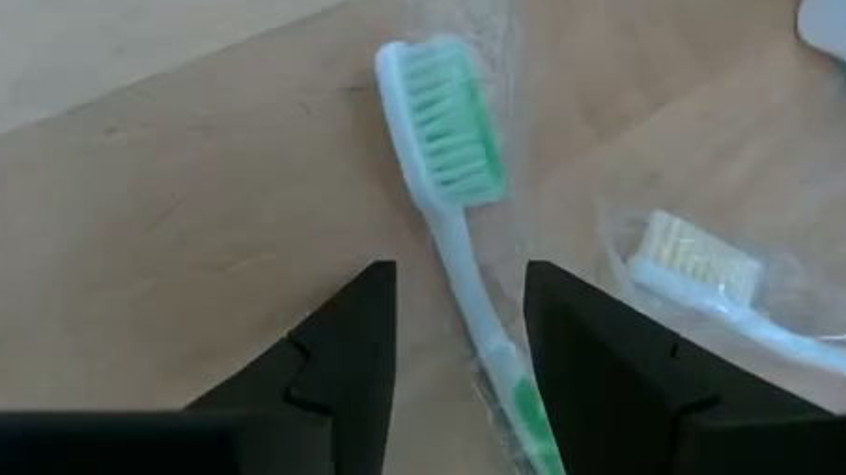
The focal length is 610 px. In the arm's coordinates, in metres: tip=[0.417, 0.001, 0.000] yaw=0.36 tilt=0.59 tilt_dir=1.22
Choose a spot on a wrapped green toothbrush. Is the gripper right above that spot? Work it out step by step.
Wrapped green toothbrush: pixel (443, 143)
Spot straight below the gripper: (453, 281)
Gap right in the image ≈ -0.007 m
Gap up in the image ≈ 0.024 m
Image right, in the arm's axes = (cos(yaw), sin(yaw)) = (cos(0.36), sin(0.36)) = (0.936, 0.352)
Image up, in the arm's axes = (-sin(yaw), cos(yaw)) = (-0.352, 0.936)
Move = gap right * image right + gap up * image up = -0.007 * (0.936, 0.352) + 0.024 * (-0.352, 0.936) = (-0.015, 0.020) m
Goal = tip + move = (0.417, 0.001) + (-0.015, 0.020) = (0.402, 0.021) m
Length of the move = sqrt((-0.015)^2 + 0.020^2) = 0.025 m
Lined up (within 0.02 m)? 0.025 >= 0.02, so no
